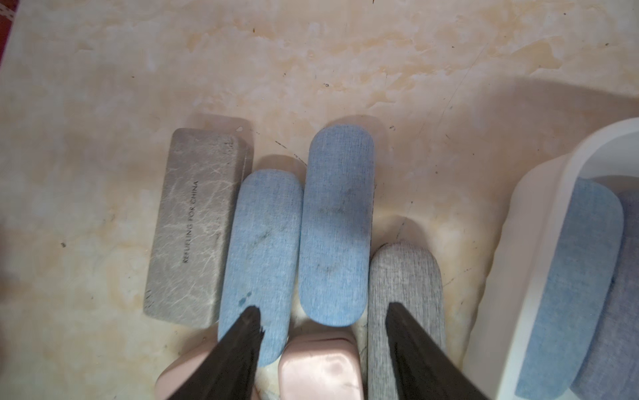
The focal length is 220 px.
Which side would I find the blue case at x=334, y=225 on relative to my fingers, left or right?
Right.
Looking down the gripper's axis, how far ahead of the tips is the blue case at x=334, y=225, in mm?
Around 93 millimetres.
